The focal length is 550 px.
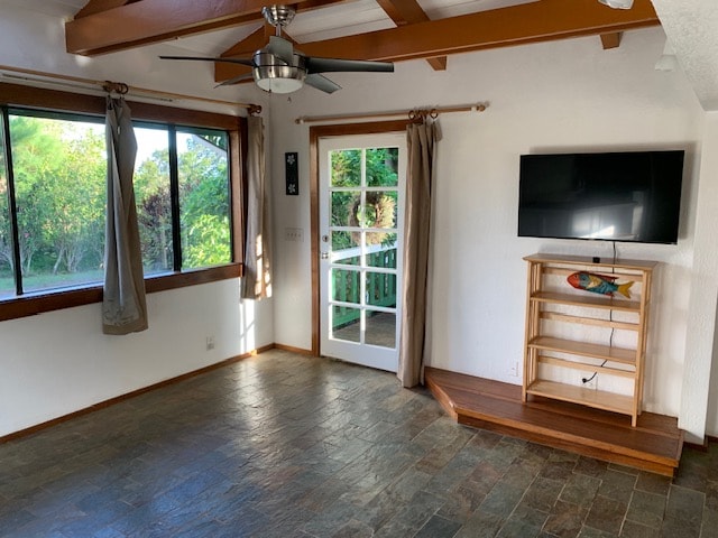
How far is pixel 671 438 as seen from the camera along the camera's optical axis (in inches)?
128

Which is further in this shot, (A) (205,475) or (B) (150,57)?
(B) (150,57)

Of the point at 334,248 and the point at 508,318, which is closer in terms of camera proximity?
the point at 508,318

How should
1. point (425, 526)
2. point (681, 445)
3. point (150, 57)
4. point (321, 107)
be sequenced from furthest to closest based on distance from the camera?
point (321, 107)
point (150, 57)
point (681, 445)
point (425, 526)

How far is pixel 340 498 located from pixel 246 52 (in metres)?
3.38

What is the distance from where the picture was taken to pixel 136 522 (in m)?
2.62

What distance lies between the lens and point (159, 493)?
2.88 metres

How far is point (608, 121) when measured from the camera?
3562 millimetres

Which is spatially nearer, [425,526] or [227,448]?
[425,526]

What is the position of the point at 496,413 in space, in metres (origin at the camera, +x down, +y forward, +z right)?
(0.96, 3.62, 0.91)

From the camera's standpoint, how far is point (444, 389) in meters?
4.04

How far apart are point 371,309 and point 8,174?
2835mm

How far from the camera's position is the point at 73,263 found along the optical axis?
3.79m

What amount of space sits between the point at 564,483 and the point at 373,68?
2417 millimetres

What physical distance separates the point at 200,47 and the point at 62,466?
3194 mm

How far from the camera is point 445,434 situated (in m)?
3.58

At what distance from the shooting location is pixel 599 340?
3.73 metres

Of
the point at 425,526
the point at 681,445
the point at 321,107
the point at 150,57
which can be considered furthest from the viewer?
the point at 321,107

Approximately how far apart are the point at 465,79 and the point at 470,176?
0.72 meters

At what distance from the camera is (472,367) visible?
170 inches

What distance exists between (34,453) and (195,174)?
2.36 meters

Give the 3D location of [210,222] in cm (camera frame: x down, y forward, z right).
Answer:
(-40, 475, -129)

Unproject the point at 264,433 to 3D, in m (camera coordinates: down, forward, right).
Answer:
(1.08, 3.58, -0.62)
